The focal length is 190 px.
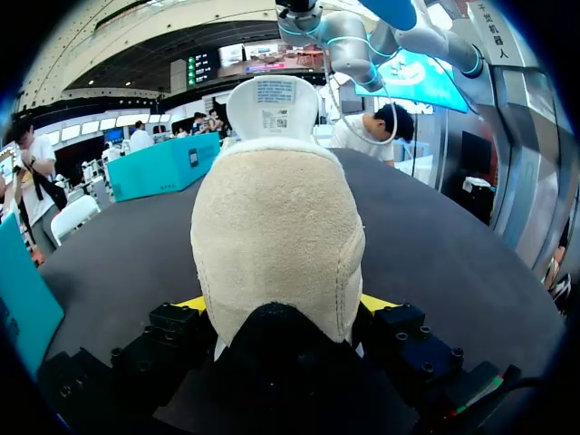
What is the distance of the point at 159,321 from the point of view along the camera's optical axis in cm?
6.2

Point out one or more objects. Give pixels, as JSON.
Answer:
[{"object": "tongue", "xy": [272, 104]}]

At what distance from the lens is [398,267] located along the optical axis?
16.7cm

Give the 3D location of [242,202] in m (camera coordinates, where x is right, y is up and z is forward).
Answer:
(-0.016, 0.007, 0.065)

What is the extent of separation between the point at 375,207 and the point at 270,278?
0.275 meters

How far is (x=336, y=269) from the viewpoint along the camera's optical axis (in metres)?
0.067

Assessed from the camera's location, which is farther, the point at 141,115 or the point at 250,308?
the point at 141,115

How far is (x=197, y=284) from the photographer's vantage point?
16.3 centimetres

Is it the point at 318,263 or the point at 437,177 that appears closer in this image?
the point at 318,263

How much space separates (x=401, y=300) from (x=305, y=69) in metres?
6.968

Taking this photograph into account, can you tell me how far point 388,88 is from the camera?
111.8 centimetres

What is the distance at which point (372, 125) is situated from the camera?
954mm

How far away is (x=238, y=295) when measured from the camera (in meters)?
0.066

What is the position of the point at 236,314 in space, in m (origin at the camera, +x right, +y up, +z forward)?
(-0.020, -0.036, 0.067)

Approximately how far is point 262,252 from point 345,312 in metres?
0.043

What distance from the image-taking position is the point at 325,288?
0.218ft

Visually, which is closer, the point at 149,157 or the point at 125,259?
the point at 125,259

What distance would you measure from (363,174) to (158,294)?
1.653ft
